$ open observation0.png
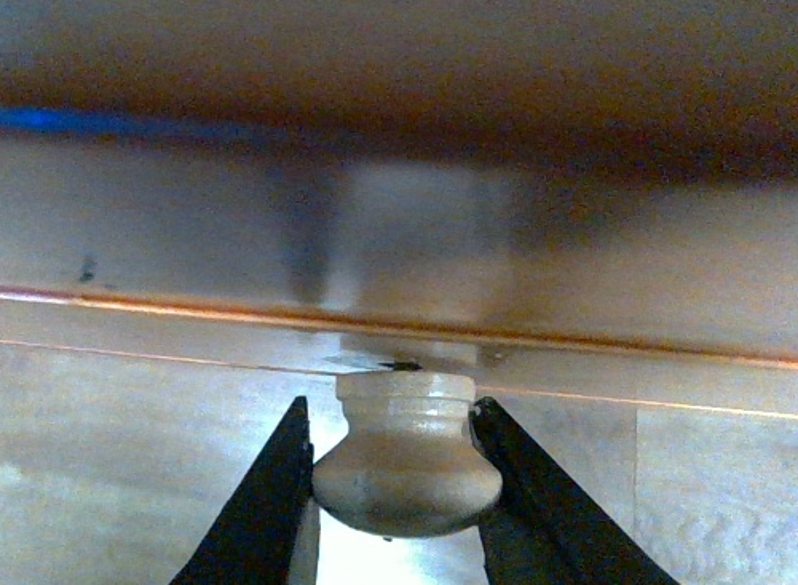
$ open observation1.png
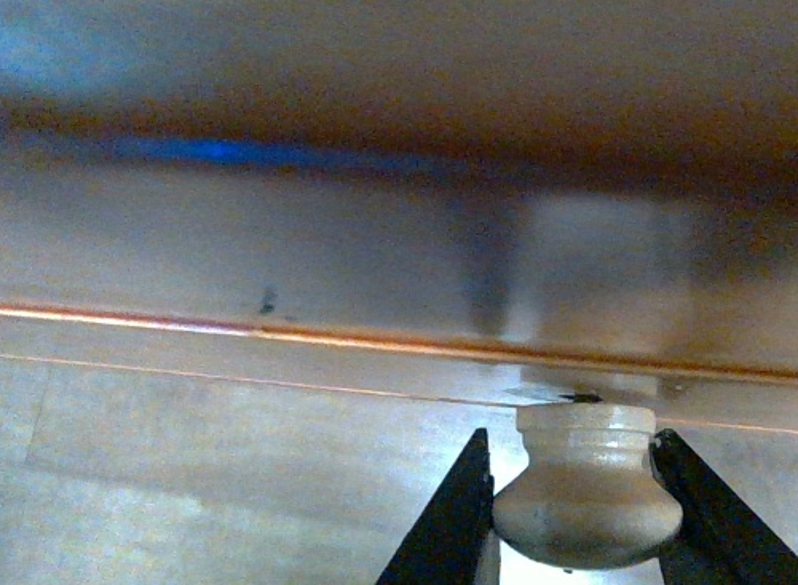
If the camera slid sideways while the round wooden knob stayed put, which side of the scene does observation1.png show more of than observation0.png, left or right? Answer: Left.
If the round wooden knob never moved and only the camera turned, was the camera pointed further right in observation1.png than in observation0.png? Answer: No.
